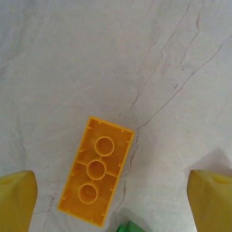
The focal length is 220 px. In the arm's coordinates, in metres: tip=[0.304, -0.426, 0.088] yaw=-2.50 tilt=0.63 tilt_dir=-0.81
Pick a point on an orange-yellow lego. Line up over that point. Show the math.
Orange-yellow lego: at (97, 170)
Where the gripper would land: (117, 168)
Offset right in the picture ~ -0.013 m
Offset up in the picture ~ -0.001 m
Picture right, in the arm's axes = (cos(yaw), sin(yaw)) = (cos(-2.50), sin(-2.50)) = (-0.801, -0.598)
Picture up, in the arm's axes = (-sin(yaw), cos(yaw)) = (0.598, -0.801)
Move = offset right * picture right + offset up * picture up = -0.013 * (-0.801, -0.598) + (-0.001) * (0.598, -0.801) = (0.010, 0.009) m
Goal = tip + move = (0.304, -0.426) + (0.010, 0.009) = (0.314, -0.417) m
Length of the move = sqrt(0.010**2 + 0.009**2) = 0.013 m
Already lined up (within 0.02 m)? 0.013 < 0.02, so yes
